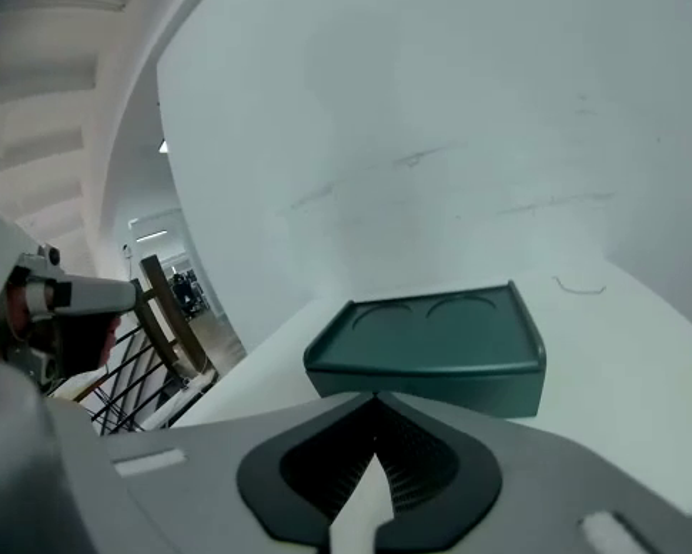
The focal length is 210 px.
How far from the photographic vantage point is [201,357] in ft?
6.39

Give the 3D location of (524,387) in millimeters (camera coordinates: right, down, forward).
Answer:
(141, 89, 124)

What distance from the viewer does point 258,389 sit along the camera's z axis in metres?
0.34

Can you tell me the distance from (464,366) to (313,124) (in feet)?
1.91

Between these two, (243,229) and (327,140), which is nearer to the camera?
(327,140)

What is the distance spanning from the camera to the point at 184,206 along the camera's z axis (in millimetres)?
862

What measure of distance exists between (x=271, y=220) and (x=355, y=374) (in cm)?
57.0

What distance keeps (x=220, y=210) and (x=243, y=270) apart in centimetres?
23.8

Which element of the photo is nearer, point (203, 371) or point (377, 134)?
point (377, 134)

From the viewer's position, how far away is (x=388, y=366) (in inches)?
7.53

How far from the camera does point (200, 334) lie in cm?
401.7

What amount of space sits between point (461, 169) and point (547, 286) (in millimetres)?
284

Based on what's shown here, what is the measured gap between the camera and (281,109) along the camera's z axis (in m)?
0.50

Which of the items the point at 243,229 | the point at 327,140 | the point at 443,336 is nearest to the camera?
the point at 443,336

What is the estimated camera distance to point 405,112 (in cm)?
37.8

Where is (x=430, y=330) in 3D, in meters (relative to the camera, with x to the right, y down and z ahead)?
(0.091, 0.059, 0.219)

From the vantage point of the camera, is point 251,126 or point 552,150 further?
point 251,126

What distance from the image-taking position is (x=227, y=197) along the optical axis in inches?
27.79

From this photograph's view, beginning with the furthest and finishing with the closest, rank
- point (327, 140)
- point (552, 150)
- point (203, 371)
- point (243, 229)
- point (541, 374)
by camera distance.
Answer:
1. point (203, 371)
2. point (243, 229)
3. point (327, 140)
4. point (552, 150)
5. point (541, 374)

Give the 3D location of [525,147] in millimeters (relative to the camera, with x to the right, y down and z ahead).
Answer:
(332, -258, 295)

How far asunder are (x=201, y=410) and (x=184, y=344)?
207.5 centimetres

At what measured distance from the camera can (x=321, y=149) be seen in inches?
19.44

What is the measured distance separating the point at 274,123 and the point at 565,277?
2.561 feet
